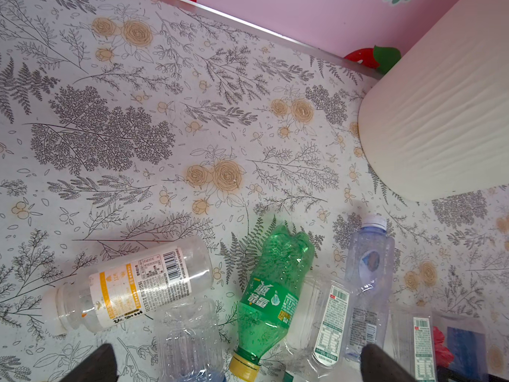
Prompt: From fingertips to the green bottle located at (269, 300), what's the distance?
Response: 0.174 m

Prompt: From fingertips to the cream-white ribbed plastic bin located at (463, 123), what's the distance?
Response: 0.361 m

